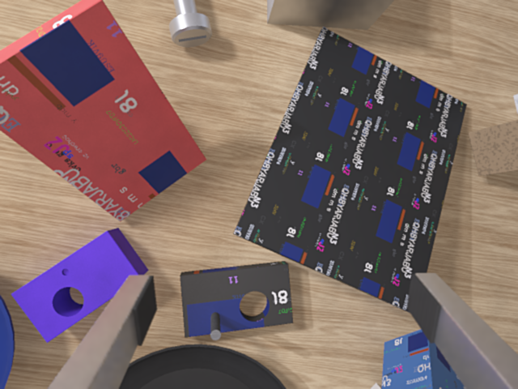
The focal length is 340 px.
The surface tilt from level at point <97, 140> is 51 degrees.
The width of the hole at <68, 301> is 2.5 cm.
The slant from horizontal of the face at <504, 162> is 65 degrees.
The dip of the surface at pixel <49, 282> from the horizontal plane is 0 degrees.
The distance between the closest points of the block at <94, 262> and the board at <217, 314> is 3.1 cm.
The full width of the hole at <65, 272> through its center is 0.6 cm.
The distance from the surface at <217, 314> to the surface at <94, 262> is 11.7 cm.
